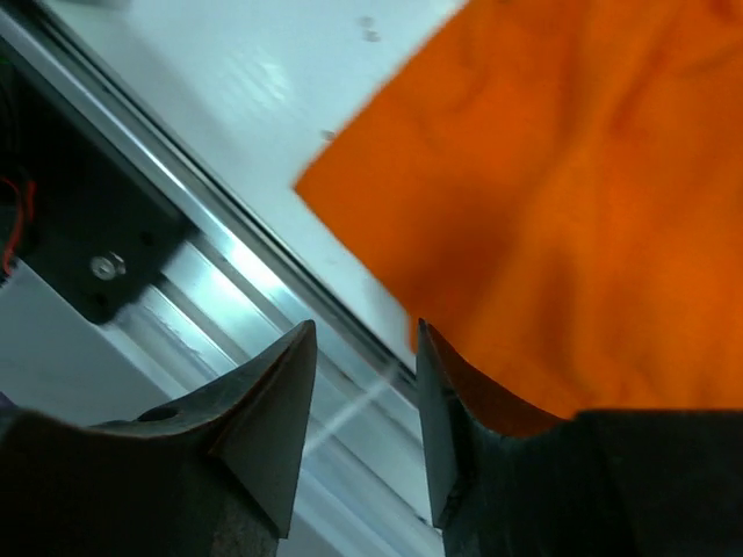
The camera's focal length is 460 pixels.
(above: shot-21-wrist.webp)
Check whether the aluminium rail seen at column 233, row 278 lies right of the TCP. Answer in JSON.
{"value": false}
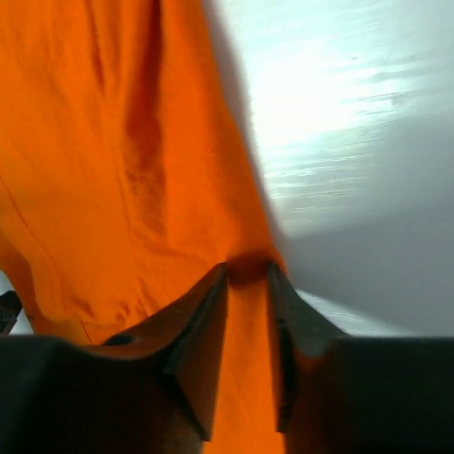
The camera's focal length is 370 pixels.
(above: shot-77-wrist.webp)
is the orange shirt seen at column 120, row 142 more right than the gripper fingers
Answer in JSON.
{"value": false}
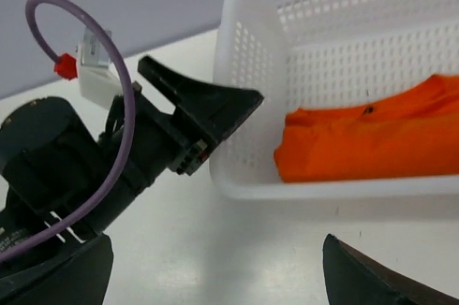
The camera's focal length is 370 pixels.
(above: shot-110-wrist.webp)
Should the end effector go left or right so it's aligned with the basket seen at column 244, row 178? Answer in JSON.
{"value": "right"}
